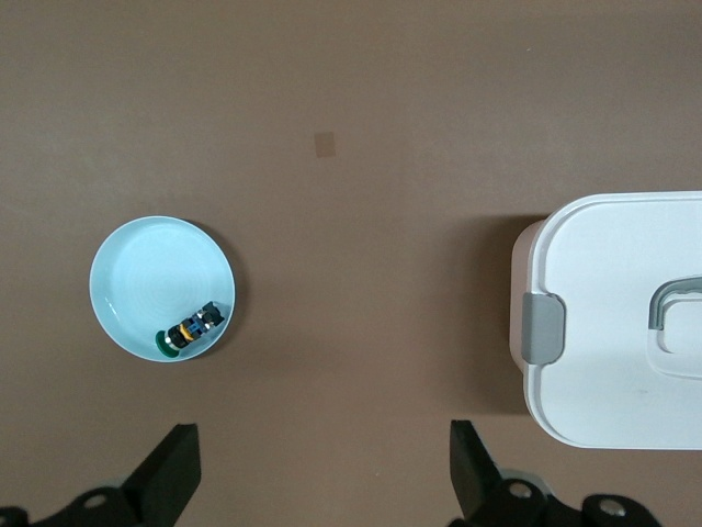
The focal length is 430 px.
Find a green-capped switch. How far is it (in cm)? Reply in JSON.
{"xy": [189, 328], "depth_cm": 51.2}
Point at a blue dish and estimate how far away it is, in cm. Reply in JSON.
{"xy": [142, 273], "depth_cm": 54.4}
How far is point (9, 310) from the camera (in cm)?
55.9
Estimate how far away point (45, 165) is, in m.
0.534
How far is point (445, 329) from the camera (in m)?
0.542
